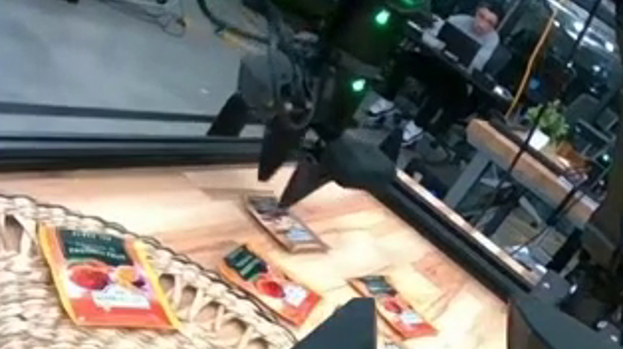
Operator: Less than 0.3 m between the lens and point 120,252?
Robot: no
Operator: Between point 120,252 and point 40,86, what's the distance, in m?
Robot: about 2.344 m
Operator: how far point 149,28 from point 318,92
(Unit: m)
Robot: about 3.536 m
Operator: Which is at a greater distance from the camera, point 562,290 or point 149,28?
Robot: point 149,28
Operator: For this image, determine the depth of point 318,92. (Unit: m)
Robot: about 0.535 m
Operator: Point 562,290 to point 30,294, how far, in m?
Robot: about 0.622 m
